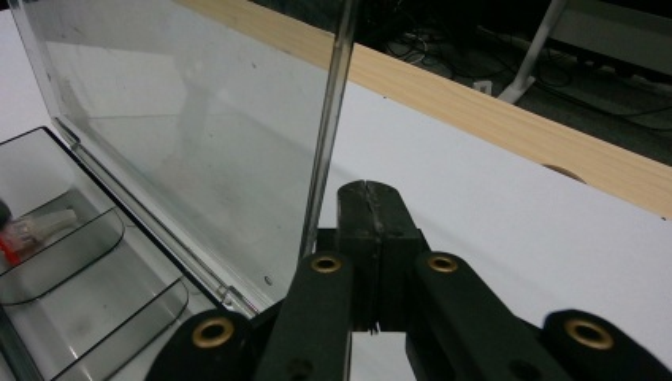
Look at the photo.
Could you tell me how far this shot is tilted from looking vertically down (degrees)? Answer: Roughly 41°.
